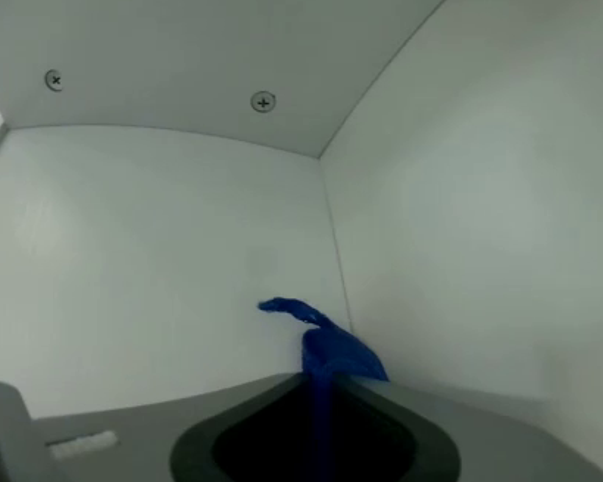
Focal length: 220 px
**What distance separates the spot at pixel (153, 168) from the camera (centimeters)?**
Approximately 11.2 cm.

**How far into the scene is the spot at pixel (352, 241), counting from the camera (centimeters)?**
It's about 12.5 cm away.

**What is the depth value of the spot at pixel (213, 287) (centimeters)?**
Depth: 10.0 cm.

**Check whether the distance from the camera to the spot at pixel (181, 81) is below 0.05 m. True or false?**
false

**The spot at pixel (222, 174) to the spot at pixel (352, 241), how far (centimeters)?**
I'd say 8.5 cm.

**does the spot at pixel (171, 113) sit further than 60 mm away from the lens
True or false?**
true

